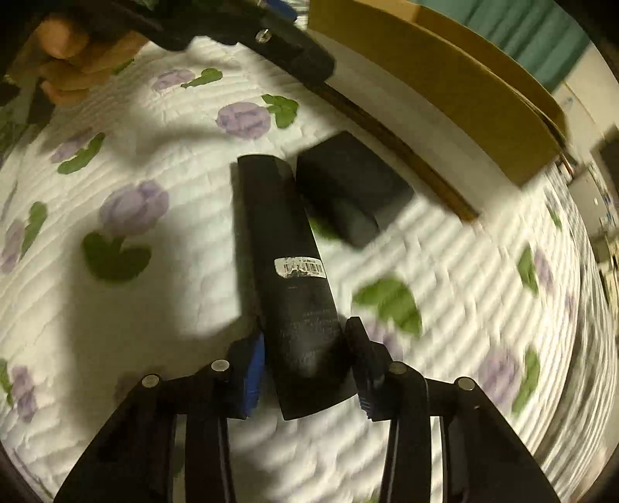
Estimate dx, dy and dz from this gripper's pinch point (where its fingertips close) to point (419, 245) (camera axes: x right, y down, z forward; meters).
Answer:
(0.072, -0.046, 0.016)

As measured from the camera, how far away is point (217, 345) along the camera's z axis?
4.10 inches

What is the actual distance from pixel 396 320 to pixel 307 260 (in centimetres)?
6.1

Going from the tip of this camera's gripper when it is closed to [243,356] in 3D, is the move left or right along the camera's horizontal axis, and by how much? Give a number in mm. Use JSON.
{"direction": "left", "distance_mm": 25}

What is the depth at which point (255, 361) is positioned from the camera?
8.2 cm

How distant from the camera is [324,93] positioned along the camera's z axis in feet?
0.58

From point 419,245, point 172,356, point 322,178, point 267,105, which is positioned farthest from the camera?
point 267,105

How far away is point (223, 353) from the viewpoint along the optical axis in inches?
4.06

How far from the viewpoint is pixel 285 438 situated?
0.09m

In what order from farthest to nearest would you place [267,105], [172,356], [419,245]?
[267,105] > [419,245] > [172,356]

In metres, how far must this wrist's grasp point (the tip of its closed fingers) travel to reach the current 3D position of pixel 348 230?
0.06

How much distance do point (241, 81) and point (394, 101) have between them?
0.452ft

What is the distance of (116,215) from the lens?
109 mm

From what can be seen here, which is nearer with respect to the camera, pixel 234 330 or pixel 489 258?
pixel 234 330

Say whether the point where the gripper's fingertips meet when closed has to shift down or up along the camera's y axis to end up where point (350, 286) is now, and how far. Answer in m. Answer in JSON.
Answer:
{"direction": "up", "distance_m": 0.022}

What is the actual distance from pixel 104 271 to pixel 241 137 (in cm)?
12.7

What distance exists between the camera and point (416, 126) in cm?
13.7

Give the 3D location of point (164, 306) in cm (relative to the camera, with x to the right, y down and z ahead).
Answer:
(-7.3, 2.4, 10.5)

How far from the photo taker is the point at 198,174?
133 mm

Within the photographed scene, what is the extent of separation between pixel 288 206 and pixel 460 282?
118mm

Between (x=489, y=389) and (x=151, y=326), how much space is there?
0.20 m

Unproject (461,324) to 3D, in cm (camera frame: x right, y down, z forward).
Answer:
(9.4, 4.0, 12.1)

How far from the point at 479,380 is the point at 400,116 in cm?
18.3

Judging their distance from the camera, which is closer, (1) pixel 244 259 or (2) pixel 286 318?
(2) pixel 286 318

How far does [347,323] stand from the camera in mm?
106

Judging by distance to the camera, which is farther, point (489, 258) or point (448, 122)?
point (489, 258)

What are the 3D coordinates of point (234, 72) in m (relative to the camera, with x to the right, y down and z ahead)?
(-0.071, -0.180, 0.169)
